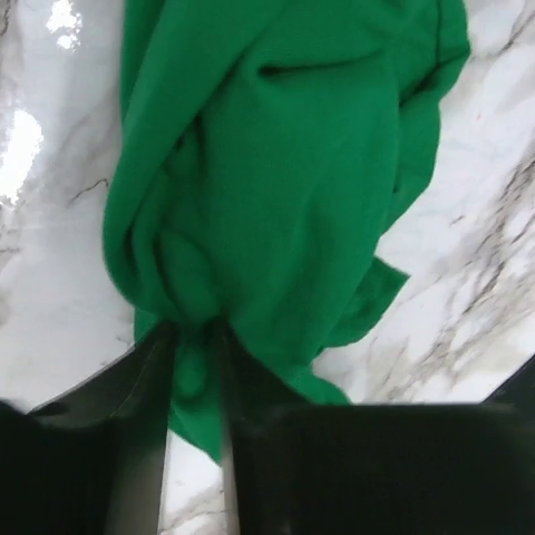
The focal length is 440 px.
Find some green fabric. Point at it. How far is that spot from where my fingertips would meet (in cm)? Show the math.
Where the fingertips would meet: pixel (194, 328), depth ~ 14.9 cm
Green fabric: pixel (281, 117), depth ~ 12.2 cm
Ahead = object depth - fingertip depth = 12.2 - 14.9 = -2.7 cm
Right of the fingertips ~ 2.5 cm
Down from the fingertips ~ -6.2 cm
Straight-line distance = sqrt(ahead**2 + right**2 + down**2) = sqrt((-2.7)**2 + 2.5**2 + (-6.2)**2) = 7.2 cm
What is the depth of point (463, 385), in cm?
24.7
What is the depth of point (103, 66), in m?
0.13
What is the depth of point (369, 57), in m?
0.13
